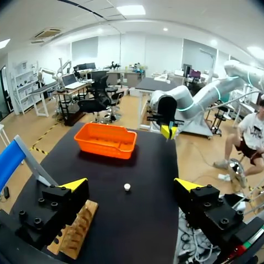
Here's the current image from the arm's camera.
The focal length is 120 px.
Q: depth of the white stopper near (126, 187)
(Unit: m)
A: 0.400m
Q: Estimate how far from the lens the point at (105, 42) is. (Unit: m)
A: 3.942m
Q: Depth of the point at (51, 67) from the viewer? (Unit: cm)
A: 365.8cm
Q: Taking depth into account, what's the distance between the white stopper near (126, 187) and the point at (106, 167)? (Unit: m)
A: 0.148m
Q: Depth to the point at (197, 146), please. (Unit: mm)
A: 1797mm
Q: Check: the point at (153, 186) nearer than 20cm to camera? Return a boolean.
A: False
